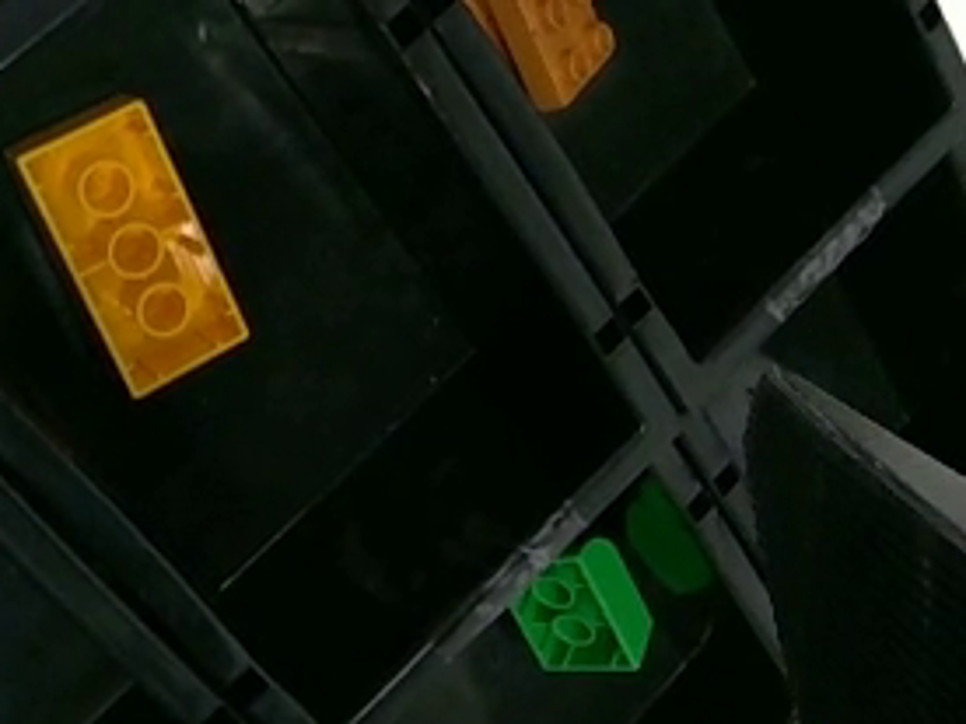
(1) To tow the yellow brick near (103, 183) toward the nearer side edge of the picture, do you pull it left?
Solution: Yes.
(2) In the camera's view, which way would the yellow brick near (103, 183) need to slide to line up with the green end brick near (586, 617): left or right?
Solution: Right.
